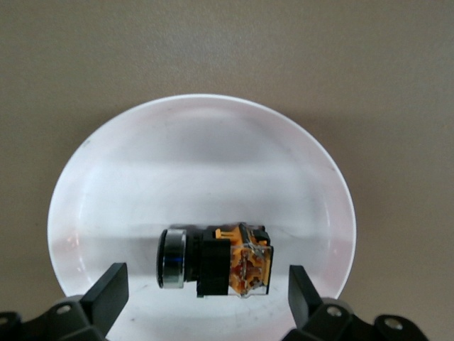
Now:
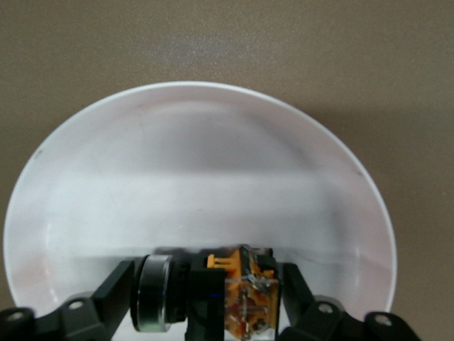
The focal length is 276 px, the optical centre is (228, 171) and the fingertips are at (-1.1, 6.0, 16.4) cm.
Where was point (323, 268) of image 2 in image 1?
[302, 242]
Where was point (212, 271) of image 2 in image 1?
[219, 240]
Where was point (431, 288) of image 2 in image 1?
[379, 259]
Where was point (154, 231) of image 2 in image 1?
[170, 210]
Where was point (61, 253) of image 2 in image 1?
[90, 226]
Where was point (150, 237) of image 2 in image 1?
[166, 215]
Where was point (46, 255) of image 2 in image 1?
[77, 228]
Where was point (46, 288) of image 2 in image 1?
[76, 256]
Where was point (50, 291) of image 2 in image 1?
[79, 259]
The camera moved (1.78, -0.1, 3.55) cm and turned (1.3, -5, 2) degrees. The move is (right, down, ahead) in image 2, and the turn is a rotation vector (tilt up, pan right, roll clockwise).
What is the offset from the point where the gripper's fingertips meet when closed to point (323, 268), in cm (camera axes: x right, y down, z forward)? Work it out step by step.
Same point in image 1: (302, 242)
Lens distortion: small
With the camera's turn undone = (302, 242) rotated by (-1.3, 5, -2) degrees = (332, 248)
Shift in y = 248 - 268 = -20 px
Pixels from centre = 248 - 171 = 77 px
Depth = (focal length * move down - pixels from centre * move ahead) / shift = (276 * (-0.1) - 77 * 3.55) / (-20) = (-27.6 - 273.35) / (-20) = -300.95 / (-20) = 15.0 cm
Right of the camera = (x - centre x) * depth / focal length = (323 - 228) * 15.0 / 276 = 5.2 cm
Down from the camera = (y - centre y) * depth / focal length = (268 - 171) * 15.0 / 276 = 5.3 cm
From the fingertips = (right, down, depth) - fingertips = (5.2, 5.3, 15.0) - (-1.1, 6.0, 16.4) = (6.3, -0.7, -1.4) cm
Between the fingers? no
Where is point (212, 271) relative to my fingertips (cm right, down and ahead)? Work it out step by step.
Same point in image 1: (219, 240)
Lens distortion: small
With the camera's turn undone = (219, 240) rotated by (-1.3, 5, -2) degrees = (246, 247)
Shift in x = 246 - 212 = 34 px
Pixels from centre = 246 - 228 = 18 px
Depth = (focal length * move right - pixels from centre * move ahead) / shift = (276 * 1.78 - 18 * 3.55) / 34 = (491.28 - 63.9) / 34 = 427.38 / 34 = 12.6 cm
Right of the camera = (x - centre x) * depth / focal length = (212 - 228) * 12.6 / 276 = -0.7 cm
Down from the camera = (y - centre y) * depth / focal length = (271 - 171) * 12.6 / 276 = 4.6 cm
From the fingertips = (right, down, depth) - fingertips = (-0.7, 4.6, 12.6) - (-1.1, 6.0, 16.4) = (0.4, -1.4, -3.8) cm
Between the fingers? no
